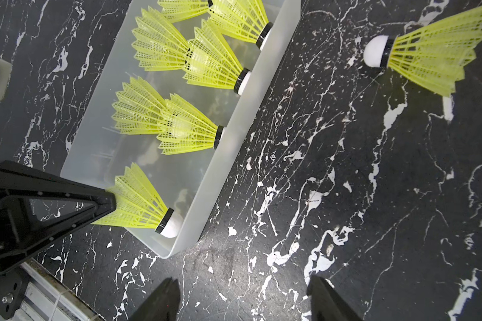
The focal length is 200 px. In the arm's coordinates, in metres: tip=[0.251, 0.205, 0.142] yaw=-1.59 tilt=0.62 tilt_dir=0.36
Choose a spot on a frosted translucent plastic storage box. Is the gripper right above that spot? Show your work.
Frosted translucent plastic storage box: at (188, 178)
Where the gripper would land: (276, 236)
Offset right in the image ~ -0.109 m
Offset up in the image ~ 0.062 m
Image right, in the arm's axes = (cos(yaw), sin(yaw)) = (cos(-1.59), sin(-1.59)) = (-0.019, -1.000)
Image up, in the arm's axes = (-sin(yaw), cos(yaw)) = (1.000, -0.019)
Move = offset right * image right + offset up * image up = -0.109 * (-0.019, -1.000) + 0.062 * (1.000, -0.019) = (0.064, 0.108) m
Target = tip + move = (0.251, 0.205) + (0.064, 0.108) = (0.315, 0.313) m
Distance to move = sqrt(0.064**2 + 0.108**2) = 0.126 m
Lined up (within 0.02 m)? 0.126 >= 0.02, so no
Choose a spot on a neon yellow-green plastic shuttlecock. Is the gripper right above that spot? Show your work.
Neon yellow-green plastic shuttlecock: at (160, 45)
Where the gripper would land: (276, 236)
Offset right in the image ~ -0.118 m
Offset up in the image ~ 0.195 m
Image right, in the arm's axes = (cos(yaw), sin(yaw)) = (cos(-1.59), sin(-1.59)) = (-0.019, -1.000)
Image up, in the arm's axes = (-sin(yaw), cos(yaw)) = (1.000, -0.019)
Move = offset right * image right + offset up * image up = -0.118 * (-0.019, -1.000) + 0.195 * (1.000, -0.019) = (0.197, 0.114) m
Target = tip + move = (0.251, 0.205) + (0.197, 0.114) = (0.448, 0.319) m
Distance to move = sqrt(0.197**2 + 0.114**2) = 0.228 m
Lined up (within 0.02 m)? 0.228 >= 0.02, so no
